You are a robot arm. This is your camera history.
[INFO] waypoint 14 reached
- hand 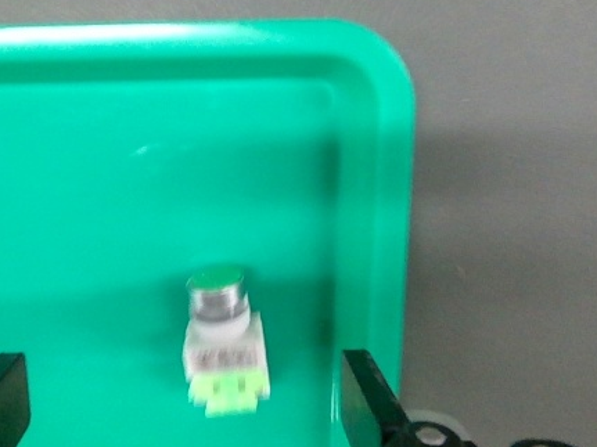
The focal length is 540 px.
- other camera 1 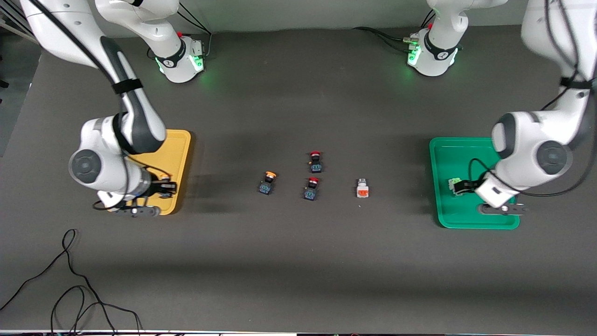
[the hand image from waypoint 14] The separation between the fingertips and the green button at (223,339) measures eight centimetres.
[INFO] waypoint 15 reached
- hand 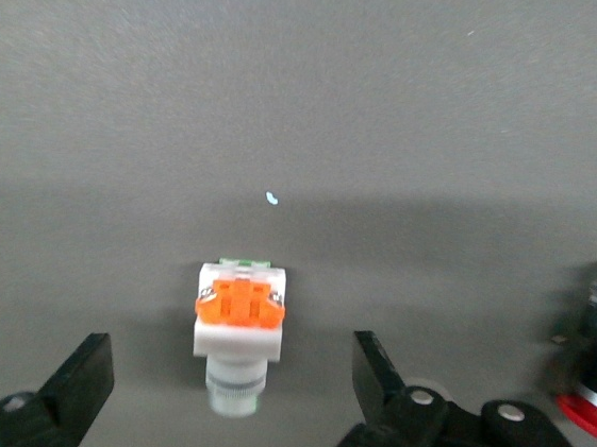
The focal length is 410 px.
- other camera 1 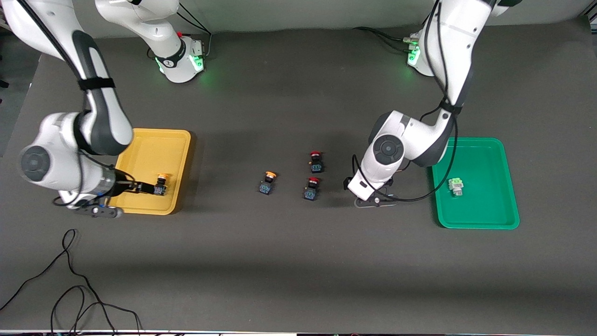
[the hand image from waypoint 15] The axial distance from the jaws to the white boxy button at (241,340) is one centimetre.
